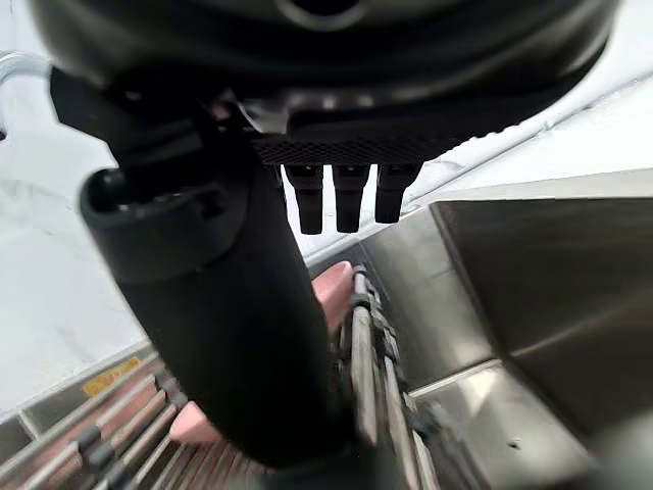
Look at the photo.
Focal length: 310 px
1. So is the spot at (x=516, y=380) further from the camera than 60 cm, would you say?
no
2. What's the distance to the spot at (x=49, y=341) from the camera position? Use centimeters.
57
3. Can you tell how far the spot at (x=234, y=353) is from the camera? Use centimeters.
5
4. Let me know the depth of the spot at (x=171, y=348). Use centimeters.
5
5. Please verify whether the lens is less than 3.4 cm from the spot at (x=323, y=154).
no
